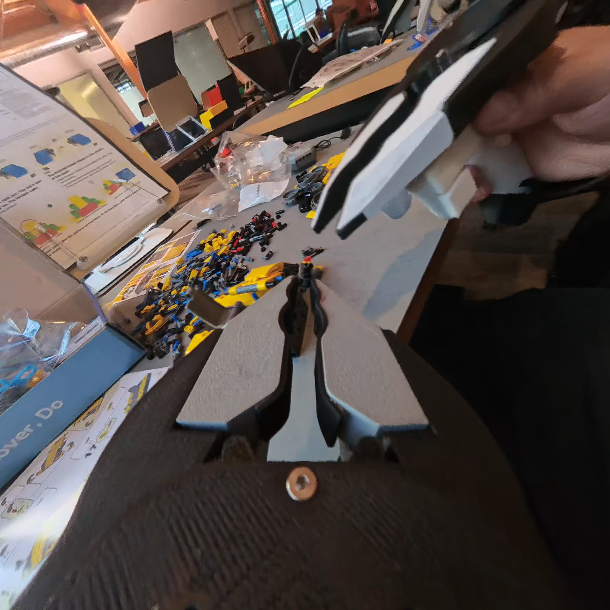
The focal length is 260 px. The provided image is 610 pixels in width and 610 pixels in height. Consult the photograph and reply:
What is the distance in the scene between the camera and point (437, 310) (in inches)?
12.71

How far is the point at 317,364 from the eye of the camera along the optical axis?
0.267ft

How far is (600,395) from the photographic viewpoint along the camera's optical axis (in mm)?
189

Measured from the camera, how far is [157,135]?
4.82 metres

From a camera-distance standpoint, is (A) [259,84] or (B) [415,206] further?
(A) [259,84]

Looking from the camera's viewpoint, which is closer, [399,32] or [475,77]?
[475,77]

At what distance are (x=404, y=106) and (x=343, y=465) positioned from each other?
18.3cm

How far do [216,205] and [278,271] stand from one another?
1.115ft

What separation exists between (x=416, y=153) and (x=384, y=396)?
0.351ft

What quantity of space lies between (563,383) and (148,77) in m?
2.26

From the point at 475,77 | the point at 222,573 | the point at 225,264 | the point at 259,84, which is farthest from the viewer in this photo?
the point at 259,84

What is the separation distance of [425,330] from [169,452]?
32.1 cm

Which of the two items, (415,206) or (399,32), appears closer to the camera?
(415,206)

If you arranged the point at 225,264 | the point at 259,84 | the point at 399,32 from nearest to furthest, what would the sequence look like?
the point at 225,264, the point at 399,32, the point at 259,84

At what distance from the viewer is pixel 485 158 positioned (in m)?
0.16

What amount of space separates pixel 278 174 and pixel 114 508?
561 mm

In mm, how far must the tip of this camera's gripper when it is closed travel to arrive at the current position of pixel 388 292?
100

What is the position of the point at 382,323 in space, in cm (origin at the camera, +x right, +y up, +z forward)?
(6.1, -1.5, 20.1)

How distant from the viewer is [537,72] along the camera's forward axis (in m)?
0.12

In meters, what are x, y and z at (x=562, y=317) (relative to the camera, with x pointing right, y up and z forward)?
(0.230, -0.011, 0.228)

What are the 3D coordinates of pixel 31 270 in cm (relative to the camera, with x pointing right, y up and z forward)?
(-43.5, 5.4, 40.8)

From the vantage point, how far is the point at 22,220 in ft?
1.47

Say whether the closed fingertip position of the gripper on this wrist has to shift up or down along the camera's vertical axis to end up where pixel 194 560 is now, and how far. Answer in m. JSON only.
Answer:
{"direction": "down", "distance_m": 0.056}

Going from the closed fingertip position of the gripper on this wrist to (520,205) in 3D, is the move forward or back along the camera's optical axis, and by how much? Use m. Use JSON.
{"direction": "forward", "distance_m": 0.029}

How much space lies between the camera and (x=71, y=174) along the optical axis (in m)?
0.50

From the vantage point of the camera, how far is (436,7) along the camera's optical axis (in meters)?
0.56

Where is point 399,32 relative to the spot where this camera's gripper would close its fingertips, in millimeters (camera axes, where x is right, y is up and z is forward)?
(240, 679, 500)
